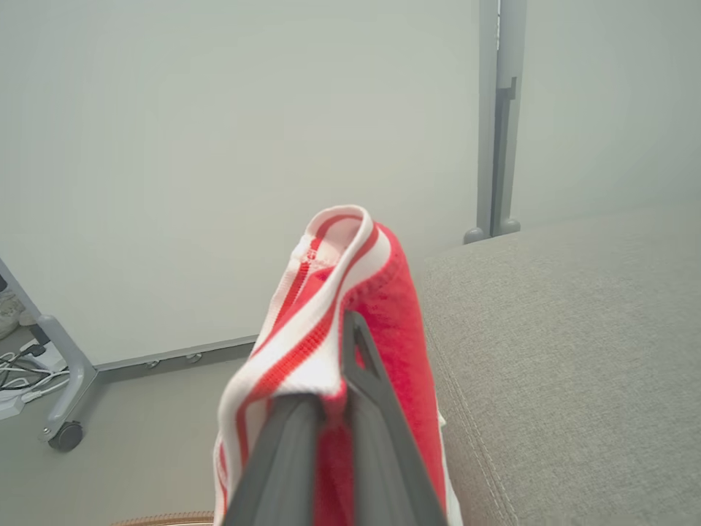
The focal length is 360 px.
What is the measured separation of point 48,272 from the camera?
2.269 ft

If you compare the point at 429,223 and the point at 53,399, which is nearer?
the point at 429,223

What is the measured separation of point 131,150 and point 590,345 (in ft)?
2.309

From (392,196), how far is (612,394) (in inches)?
20.80

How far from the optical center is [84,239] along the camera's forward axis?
67.1cm

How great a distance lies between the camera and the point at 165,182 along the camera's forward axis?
2.109 ft

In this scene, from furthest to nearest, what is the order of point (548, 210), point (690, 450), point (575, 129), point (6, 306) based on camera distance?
point (6, 306) > point (548, 210) > point (575, 129) > point (690, 450)

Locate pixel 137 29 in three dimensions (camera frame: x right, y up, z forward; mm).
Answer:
(-319, 351, 538)

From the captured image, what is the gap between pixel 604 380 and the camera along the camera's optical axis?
0.248 metres

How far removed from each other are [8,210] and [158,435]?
0.525 meters

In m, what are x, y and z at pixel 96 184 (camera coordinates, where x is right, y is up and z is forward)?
(-0.459, 0.142, 0.628)

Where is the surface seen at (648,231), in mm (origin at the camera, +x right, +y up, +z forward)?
(321, 33, 400)

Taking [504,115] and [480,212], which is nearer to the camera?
[504,115]

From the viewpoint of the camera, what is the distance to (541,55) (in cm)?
62.9

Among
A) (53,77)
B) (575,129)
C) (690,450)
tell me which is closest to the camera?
(690,450)

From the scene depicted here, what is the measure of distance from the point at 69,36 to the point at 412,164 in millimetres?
584

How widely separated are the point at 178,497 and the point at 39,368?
0.714 metres

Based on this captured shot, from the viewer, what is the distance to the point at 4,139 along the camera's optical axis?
0.574m

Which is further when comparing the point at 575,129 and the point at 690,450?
the point at 575,129

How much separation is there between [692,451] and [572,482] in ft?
0.221

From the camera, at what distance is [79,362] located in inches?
31.17

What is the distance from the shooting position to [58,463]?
2.215 feet

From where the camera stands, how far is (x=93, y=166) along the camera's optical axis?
24.17 inches
